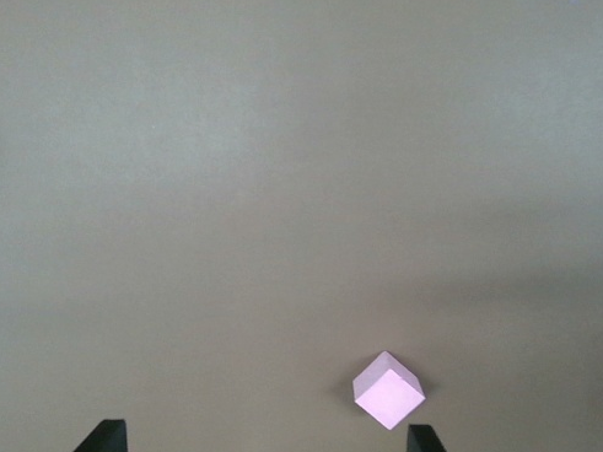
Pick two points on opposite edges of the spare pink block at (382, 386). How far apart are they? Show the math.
Actual size ~ 7.8 cm
Edge pixels: (365, 369), (409, 413)
Apparent size = sqrt((409 - 365)**2 + (413 - 369)**2) = 62 px
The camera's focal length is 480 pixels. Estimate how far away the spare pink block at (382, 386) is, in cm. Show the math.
Depth = focal length * actual size / apparent size = 480 * 7.8 / 62 = 60.4 cm
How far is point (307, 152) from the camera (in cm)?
59.0
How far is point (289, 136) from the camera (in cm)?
58.8
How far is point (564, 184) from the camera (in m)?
0.576
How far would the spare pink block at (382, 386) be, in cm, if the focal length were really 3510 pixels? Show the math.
Depth = focal length * actual size / apparent size = 3510 * 7.8 / 62 = 441.6 cm
